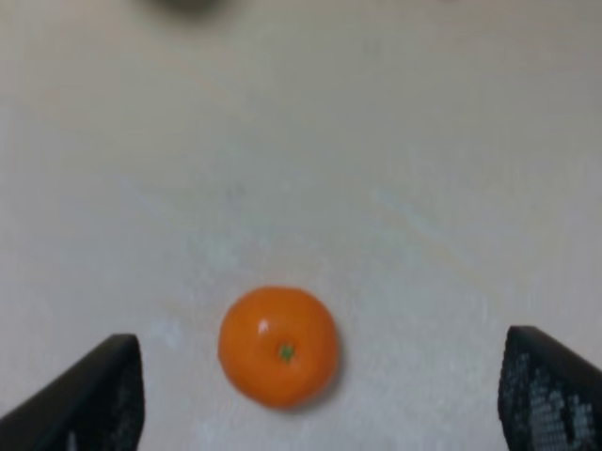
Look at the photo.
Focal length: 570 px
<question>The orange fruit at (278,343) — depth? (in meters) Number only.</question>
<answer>0.336</answer>
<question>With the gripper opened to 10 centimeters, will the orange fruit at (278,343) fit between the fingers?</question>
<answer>yep</answer>
